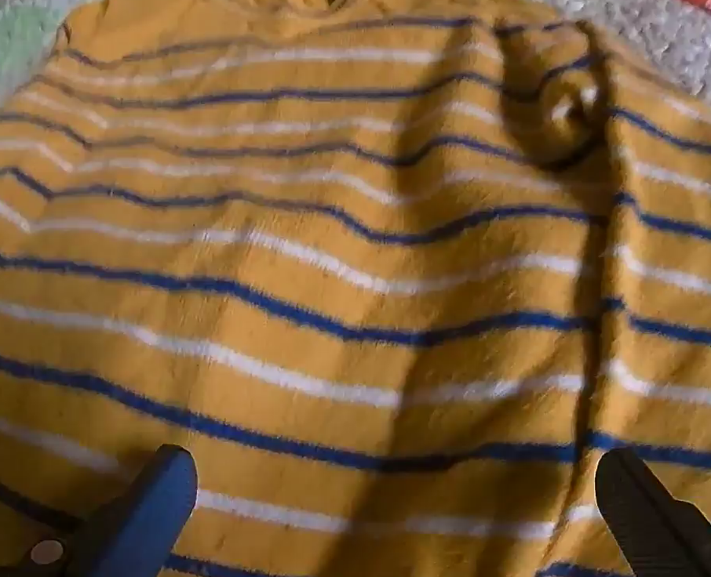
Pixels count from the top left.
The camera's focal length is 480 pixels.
I'd like the distance from the camera to pixel (282, 328). Report lengths in millimetres. A rough figure will do. Return JSON.
=> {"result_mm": 148}
What distance is pixel (126, 509) from the camera at? Report lengths in millimetres. A rough figure will do. Return JSON.
=> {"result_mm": 80}
Who's farther from the camera here, pixel (628, 544) or pixel (544, 190)? Return JSON.
=> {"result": "pixel (544, 190)"}
From this vantage point, how far off is pixel (336, 85)? Report lengths in millimetres. A rough figure will do. Return JSON.
=> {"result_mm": 219}
Tell me the distance from the viewpoint to pixel (540, 123). Report lengths in millimetres. A rough figure will do. Return JSON.
=> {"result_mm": 185}
What is the depth value of pixel (27, 402)? Report lengths in millimetres. A rough figure will do. Return JSON.
=> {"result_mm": 120}
For the log: distance between pixel (628, 544) and pixel (336, 85)? Report lengths in millimetres. A rough figure will do. Return JSON.
=> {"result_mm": 216}
